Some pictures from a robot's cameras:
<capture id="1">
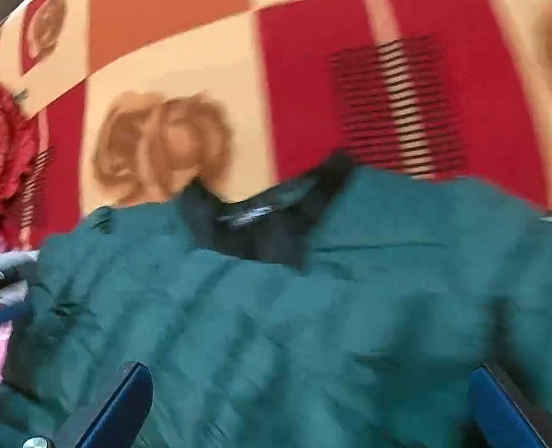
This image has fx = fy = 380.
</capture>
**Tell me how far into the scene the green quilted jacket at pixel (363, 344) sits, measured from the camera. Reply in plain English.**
7.5 inches from the camera.

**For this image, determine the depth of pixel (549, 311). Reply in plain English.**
It's about 7.3 inches away.

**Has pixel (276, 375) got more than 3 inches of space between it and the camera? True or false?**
true

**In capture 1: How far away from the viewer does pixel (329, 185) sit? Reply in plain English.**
The depth is 12.4 inches.

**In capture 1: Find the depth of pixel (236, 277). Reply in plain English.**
9.2 inches or so.

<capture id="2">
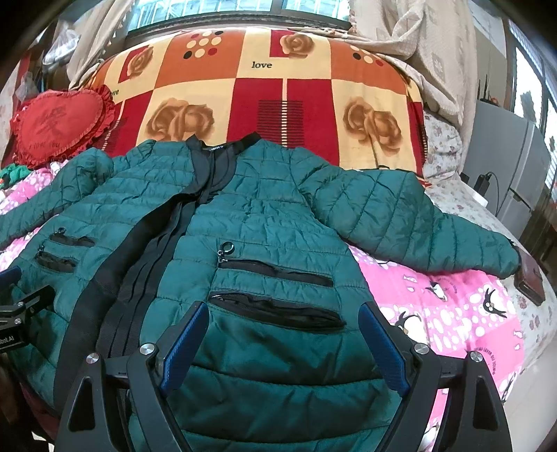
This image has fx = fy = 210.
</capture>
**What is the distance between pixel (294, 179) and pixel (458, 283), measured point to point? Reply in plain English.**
It comes to 13.5 inches.

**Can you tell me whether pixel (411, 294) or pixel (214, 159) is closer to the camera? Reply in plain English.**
Going with pixel (411, 294).

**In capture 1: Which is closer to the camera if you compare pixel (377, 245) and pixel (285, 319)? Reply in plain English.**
Looks like pixel (285, 319).

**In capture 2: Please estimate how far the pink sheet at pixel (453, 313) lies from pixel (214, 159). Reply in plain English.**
Close to 19.1 inches.

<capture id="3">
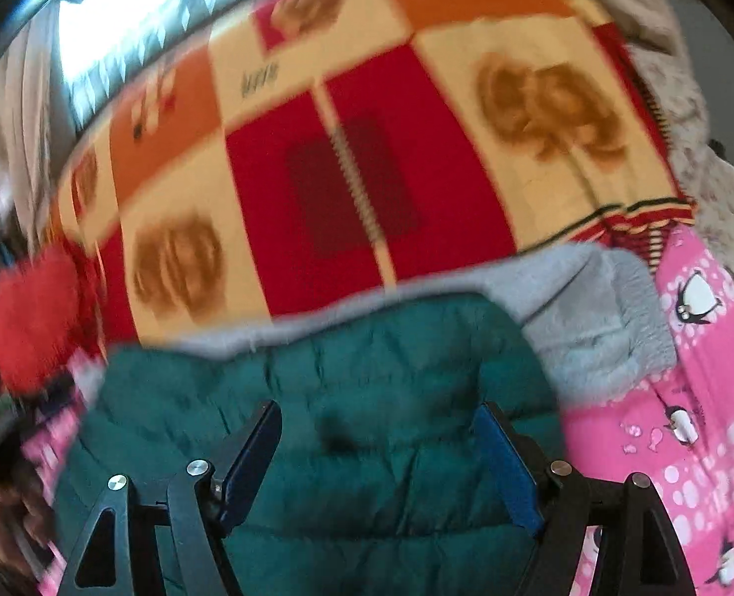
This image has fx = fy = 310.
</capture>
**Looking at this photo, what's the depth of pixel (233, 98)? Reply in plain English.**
12.4 inches from the camera.

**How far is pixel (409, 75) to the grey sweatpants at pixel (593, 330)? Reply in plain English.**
Looks like 12.6 inches.

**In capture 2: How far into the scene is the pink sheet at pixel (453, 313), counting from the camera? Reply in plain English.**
It's 8.6 inches away.

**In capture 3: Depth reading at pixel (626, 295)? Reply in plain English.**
7.6 inches or so.

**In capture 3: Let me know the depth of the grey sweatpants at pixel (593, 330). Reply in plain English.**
Somewhere near 8.2 inches.

